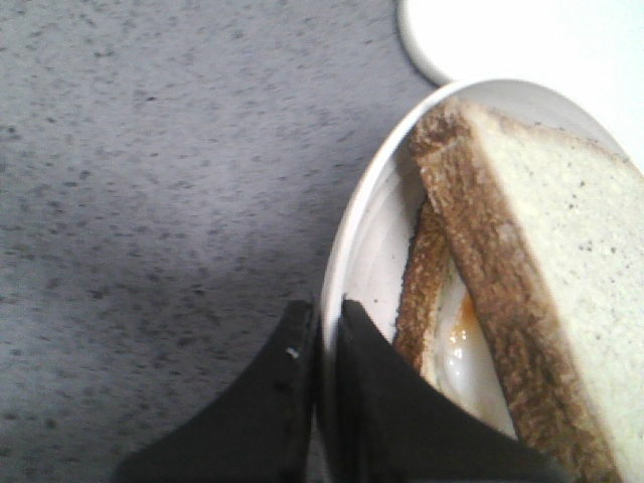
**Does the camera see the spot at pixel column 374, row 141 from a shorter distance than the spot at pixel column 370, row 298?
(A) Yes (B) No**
(B)

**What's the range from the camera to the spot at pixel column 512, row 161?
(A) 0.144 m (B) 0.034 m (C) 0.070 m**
(A)

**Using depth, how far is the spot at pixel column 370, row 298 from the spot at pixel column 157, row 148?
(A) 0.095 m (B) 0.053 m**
(A)

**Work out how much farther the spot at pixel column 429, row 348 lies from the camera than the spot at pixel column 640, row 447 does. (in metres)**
0.031 m

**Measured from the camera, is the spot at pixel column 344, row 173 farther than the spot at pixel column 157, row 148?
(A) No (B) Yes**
(B)

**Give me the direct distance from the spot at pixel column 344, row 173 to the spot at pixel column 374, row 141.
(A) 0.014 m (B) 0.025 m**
(B)

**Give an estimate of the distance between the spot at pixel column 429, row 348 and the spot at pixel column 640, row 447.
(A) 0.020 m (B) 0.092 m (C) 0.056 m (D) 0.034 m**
(C)

